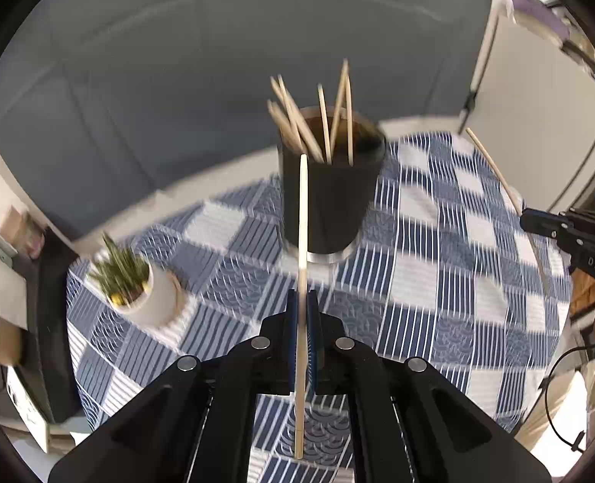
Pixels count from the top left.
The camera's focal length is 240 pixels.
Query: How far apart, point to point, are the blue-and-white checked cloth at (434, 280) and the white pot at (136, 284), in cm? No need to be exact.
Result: 37
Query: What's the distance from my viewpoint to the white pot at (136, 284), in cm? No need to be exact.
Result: 20
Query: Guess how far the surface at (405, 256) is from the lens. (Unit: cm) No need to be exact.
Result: 31
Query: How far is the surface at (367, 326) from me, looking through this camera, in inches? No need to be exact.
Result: 10
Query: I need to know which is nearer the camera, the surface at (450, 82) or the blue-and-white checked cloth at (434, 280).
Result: blue-and-white checked cloth at (434, 280)
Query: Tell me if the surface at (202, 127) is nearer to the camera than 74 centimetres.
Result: yes
